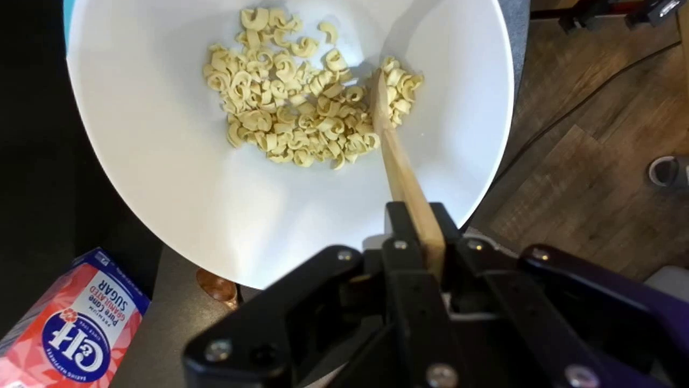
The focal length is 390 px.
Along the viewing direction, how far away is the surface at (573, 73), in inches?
47.3 in.
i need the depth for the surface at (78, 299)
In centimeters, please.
40.4 cm.
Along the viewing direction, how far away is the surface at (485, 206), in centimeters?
138.7 cm.
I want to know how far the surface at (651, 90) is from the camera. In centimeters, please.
123.0 cm.
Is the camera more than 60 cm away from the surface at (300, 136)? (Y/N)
N.
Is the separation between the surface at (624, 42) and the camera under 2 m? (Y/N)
Y.
